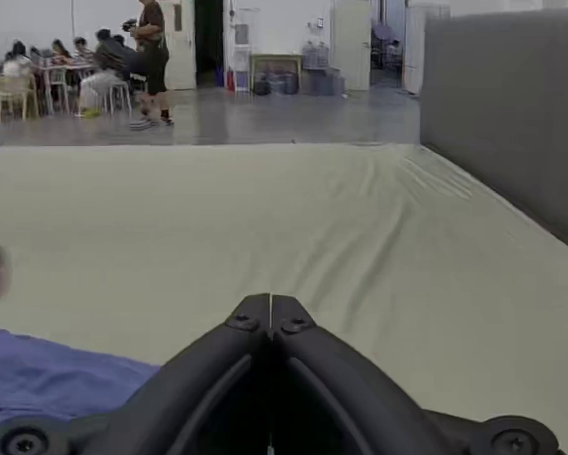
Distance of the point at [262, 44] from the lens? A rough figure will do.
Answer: 637 cm.
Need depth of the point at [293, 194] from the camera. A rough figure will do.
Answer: 91 cm.
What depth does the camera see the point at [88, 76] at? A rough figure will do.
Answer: 431 cm.
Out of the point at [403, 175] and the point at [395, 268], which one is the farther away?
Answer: The point at [403, 175].
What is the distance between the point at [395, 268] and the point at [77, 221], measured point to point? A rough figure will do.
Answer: 68 cm.
